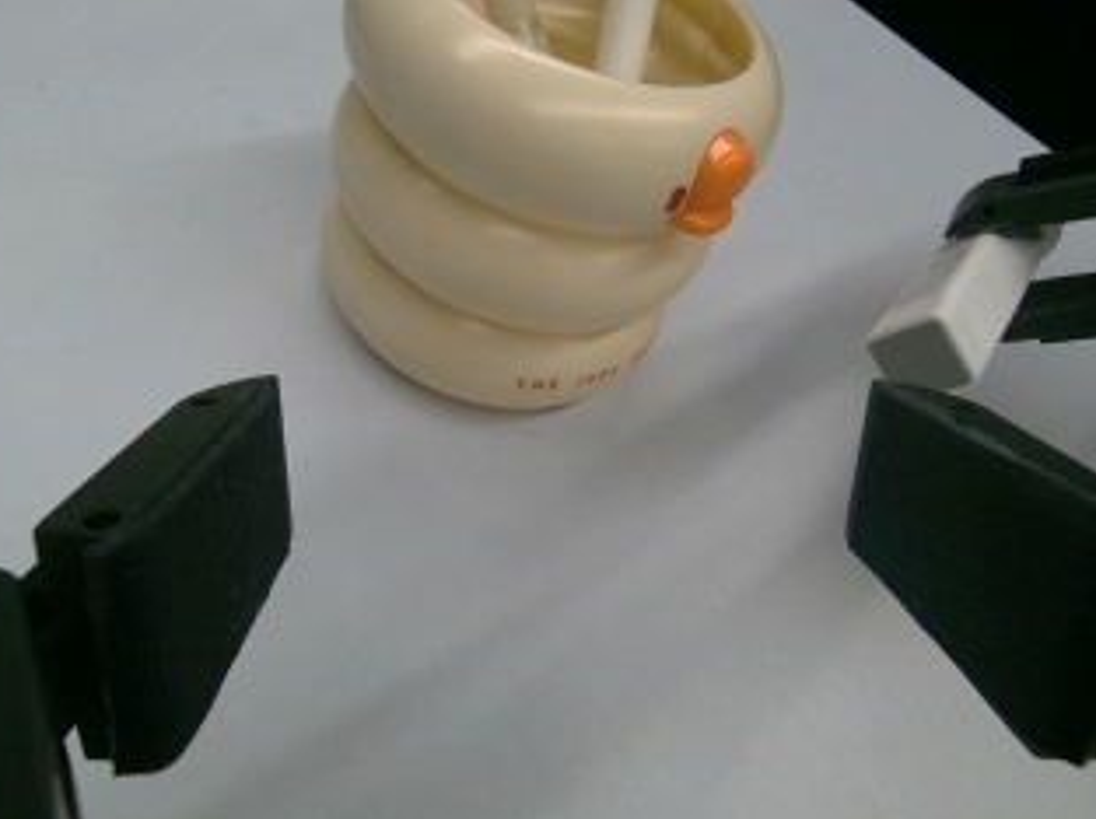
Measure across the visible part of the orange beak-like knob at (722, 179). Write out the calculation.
Physical span ≈ 2.1 cm
Edges: (687, 229), (748, 143)
Span in the image = √((748 − 687)² + (229 − 143)²) = 105 px
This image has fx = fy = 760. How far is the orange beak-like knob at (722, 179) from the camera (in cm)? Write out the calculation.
Distance = focal length × physical span / span in the image = 760 × 2.1 / 105 = 15.2 cm
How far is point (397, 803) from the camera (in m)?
0.152
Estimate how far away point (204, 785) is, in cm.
14.4
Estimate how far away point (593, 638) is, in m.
0.185
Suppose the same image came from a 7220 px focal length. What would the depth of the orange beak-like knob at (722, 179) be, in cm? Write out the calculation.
Distance = focal length × physical span / span in the image = 7220 × 2.1 / 105 = 144.4 cm
